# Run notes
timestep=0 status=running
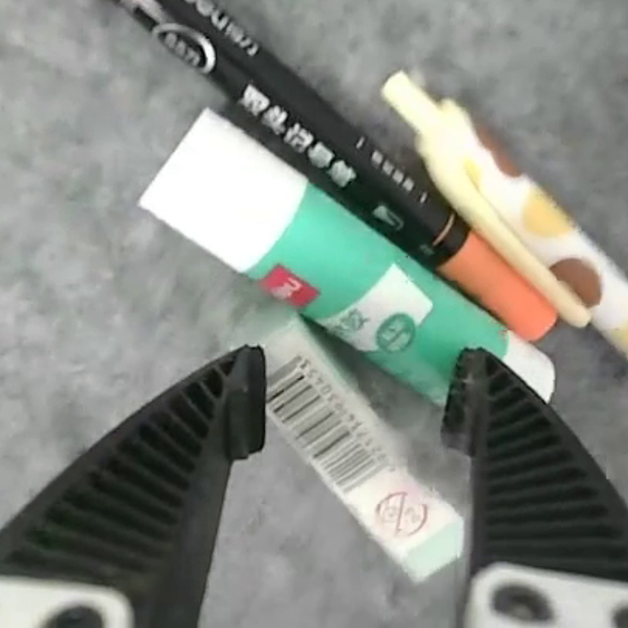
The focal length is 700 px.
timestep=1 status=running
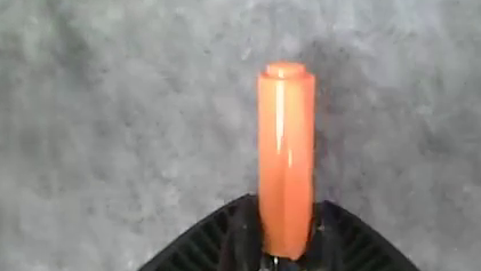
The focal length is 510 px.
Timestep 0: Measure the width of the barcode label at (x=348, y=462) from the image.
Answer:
I'd estimate 1.2 cm.
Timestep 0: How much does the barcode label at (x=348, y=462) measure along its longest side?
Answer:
About 2.7 cm.
